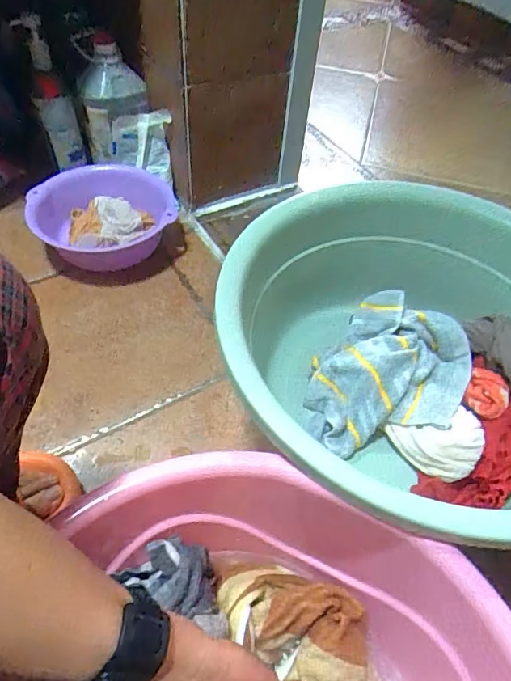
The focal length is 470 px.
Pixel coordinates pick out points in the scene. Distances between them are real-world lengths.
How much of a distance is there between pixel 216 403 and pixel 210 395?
16 millimetres

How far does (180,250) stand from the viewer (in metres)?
0.87

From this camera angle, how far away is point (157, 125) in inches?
33.82

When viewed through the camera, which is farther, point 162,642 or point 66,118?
point 66,118

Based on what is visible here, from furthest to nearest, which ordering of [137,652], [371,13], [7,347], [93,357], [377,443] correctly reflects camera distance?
[371,13] > [93,357] > [377,443] > [137,652] > [7,347]

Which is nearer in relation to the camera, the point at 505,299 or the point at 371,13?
the point at 505,299

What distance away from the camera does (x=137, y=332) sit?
29.33 inches

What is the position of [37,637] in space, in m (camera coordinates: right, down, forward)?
(-0.128, 0.175, 0.274)

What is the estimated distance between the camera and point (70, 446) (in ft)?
2.02

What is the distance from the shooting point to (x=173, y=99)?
3.022ft

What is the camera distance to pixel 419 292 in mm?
736

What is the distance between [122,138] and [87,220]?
172 millimetres

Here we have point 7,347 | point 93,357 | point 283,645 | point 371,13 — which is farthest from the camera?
point 371,13

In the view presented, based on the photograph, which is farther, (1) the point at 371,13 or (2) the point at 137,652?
(1) the point at 371,13

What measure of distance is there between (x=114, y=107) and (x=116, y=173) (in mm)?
113

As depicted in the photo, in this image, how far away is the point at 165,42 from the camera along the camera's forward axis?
790 mm

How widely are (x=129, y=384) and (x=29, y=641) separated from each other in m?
0.43

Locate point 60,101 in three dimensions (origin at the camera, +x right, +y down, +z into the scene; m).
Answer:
(-0.367, -0.449, 0.877)

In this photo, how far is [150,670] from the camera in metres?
0.32

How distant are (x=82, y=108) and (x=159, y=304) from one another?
0.40 metres

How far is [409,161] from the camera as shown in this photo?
1.10 m

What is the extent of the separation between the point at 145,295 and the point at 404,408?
0.45 meters

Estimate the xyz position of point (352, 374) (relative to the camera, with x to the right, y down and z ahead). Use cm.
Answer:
(12.7, 4.5, 61.6)
